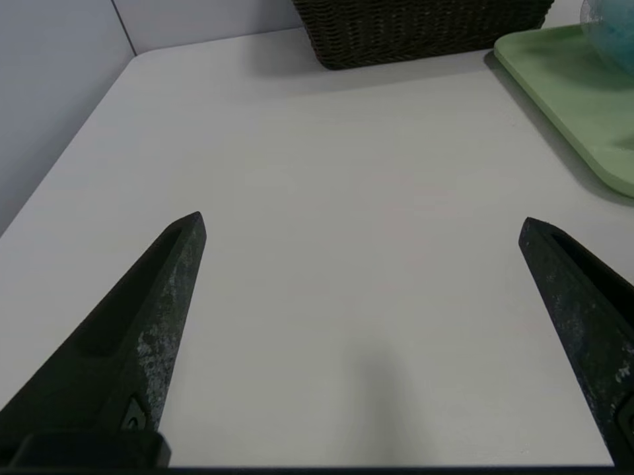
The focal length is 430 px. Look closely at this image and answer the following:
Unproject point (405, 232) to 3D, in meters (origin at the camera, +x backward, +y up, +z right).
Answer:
(-0.261, 0.003, 0.055)

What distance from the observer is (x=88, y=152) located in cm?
40.4

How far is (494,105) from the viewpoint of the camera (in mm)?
353

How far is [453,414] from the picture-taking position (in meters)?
0.177

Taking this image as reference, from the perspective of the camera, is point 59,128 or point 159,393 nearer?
point 159,393

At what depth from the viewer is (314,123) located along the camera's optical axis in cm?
37.7

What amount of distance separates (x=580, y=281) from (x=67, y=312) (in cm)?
26.8

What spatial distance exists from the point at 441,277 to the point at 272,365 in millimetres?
101

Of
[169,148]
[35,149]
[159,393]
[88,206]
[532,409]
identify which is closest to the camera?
[159,393]

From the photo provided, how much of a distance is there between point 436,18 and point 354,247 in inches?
11.25

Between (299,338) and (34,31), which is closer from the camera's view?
(299,338)

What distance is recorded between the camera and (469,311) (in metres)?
0.213

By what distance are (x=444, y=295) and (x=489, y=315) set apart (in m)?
0.024

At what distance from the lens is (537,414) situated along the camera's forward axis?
0.171 meters

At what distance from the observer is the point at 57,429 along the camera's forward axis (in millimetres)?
61

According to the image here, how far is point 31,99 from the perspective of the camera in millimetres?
415

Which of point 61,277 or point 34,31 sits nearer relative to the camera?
point 61,277

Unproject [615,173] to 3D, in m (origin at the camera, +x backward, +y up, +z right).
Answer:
(-0.265, 0.041, 0.192)

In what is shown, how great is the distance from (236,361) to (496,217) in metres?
0.174

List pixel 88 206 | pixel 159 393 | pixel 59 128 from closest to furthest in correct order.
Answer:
pixel 159 393 → pixel 88 206 → pixel 59 128

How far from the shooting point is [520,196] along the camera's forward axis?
0.267 m

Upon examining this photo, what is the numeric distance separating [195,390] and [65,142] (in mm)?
366

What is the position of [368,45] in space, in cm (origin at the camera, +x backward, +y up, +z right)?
(-43.4, 19.7, 5.4)
